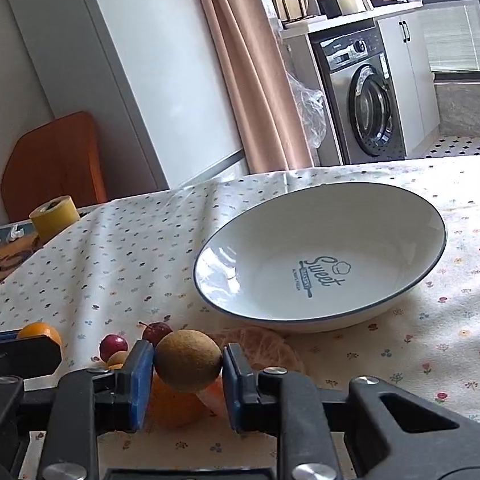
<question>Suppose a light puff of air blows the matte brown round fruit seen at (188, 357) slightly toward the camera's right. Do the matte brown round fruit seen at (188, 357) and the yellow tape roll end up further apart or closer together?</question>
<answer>further apart</answer>
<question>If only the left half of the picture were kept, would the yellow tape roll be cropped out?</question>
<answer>no</answer>
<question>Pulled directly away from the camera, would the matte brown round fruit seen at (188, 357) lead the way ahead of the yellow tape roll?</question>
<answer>no</answer>
